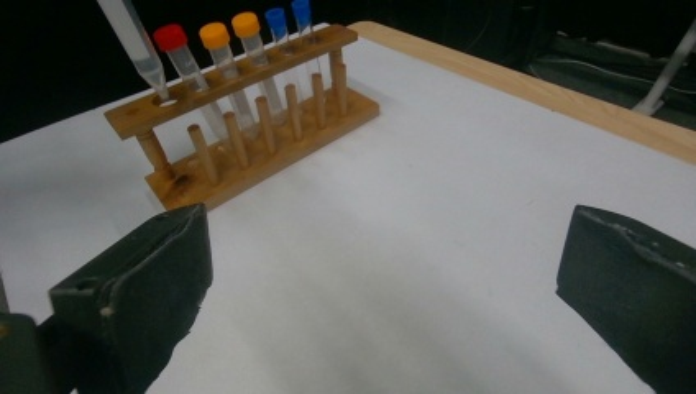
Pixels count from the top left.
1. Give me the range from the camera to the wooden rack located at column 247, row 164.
32.6cm
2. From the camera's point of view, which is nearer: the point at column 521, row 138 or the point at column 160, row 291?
The point at column 160, row 291
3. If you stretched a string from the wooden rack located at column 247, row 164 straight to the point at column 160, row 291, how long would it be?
27.1cm
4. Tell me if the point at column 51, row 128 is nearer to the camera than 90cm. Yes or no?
Yes
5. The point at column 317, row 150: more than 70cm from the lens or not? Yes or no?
No
